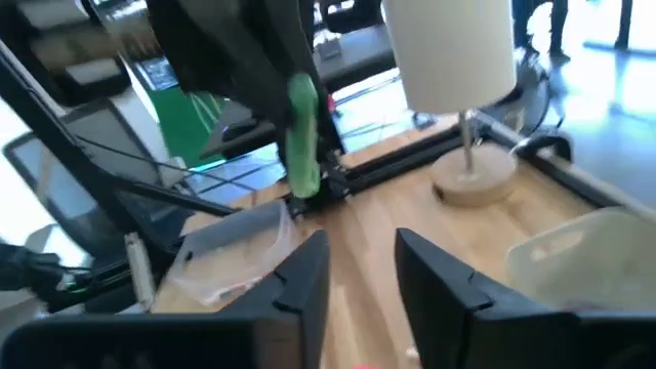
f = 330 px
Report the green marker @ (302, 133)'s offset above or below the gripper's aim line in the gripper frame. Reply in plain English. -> You'd move 2.8 cm up.
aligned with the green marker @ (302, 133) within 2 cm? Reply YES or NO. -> NO
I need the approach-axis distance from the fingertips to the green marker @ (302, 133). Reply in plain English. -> Approx. 3.9 cm.
